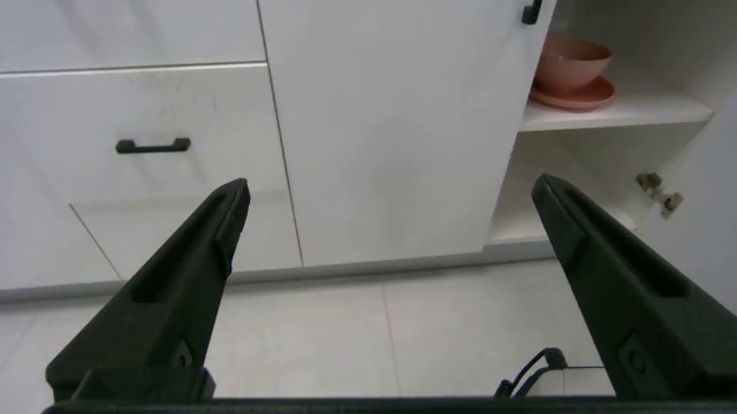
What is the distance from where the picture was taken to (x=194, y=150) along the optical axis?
22.92 inches

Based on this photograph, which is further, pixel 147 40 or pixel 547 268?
pixel 547 268

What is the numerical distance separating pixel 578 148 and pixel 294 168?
0.797 metres

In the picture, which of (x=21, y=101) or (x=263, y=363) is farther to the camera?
(x=263, y=363)

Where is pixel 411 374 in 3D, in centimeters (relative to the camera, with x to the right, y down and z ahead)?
(8.1, 30.6, 73.2)

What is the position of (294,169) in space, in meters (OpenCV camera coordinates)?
(-0.124, -0.075, 0.624)

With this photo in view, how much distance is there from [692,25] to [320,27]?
2.305 feet

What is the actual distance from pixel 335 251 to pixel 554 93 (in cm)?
50.7

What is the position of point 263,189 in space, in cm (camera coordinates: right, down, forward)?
(-18.0, -4.5, 64.3)

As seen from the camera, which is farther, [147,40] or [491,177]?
[491,177]

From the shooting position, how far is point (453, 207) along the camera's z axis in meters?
0.725

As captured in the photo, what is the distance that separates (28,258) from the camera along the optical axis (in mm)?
719

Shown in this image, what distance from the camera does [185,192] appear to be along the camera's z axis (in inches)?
24.96

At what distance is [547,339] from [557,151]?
515mm

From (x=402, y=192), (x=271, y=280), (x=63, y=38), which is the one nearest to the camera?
(x=63, y=38)

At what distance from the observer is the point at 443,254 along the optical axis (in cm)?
80.8

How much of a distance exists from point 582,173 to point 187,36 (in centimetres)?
92.9

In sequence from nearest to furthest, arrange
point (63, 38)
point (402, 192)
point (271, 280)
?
1. point (63, 38)
2. point (402, 192)
3. point (271, 280)

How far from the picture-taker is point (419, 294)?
2.811ft

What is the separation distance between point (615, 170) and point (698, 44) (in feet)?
0.966

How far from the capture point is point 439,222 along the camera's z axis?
2.449 ft

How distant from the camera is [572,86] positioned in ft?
2.265

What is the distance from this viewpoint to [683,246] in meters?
0.764
